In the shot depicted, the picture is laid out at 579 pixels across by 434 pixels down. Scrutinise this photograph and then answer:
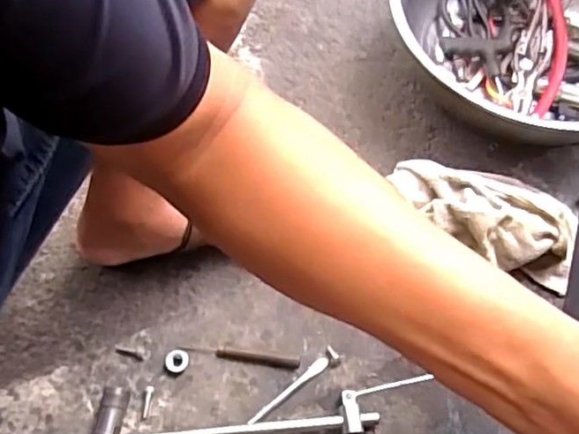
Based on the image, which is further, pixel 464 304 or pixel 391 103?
pixel 391 103

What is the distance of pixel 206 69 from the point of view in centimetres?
28.9

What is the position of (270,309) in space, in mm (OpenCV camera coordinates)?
(-21, 101, 676)

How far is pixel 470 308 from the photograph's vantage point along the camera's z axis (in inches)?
10.36

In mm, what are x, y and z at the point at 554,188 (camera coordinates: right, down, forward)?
(329, -35, 762)

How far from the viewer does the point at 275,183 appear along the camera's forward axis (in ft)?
0.975

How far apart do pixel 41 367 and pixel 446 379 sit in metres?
0.493

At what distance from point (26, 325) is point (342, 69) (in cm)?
52.4

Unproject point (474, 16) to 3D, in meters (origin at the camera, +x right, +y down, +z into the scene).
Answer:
(0.261, -0.283, 0.883)

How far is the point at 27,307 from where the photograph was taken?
2.217 ft

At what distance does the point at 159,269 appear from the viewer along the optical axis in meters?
0.704

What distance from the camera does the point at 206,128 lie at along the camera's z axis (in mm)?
303

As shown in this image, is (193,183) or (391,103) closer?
(193,183)

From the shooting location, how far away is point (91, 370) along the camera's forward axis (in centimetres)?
64.4

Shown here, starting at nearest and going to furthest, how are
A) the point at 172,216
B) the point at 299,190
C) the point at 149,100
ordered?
the point at 149,100, the point at 299,190, the point at 172,216

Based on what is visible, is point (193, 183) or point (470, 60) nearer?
point (193, 183)

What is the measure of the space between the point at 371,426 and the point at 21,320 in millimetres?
386

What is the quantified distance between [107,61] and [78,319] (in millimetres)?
501

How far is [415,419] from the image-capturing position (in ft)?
2.050

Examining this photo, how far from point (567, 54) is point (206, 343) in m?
0.611

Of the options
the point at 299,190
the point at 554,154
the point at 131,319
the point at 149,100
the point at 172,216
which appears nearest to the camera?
the point at 149,100

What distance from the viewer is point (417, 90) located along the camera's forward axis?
837mm

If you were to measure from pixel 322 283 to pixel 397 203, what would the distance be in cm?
5.3
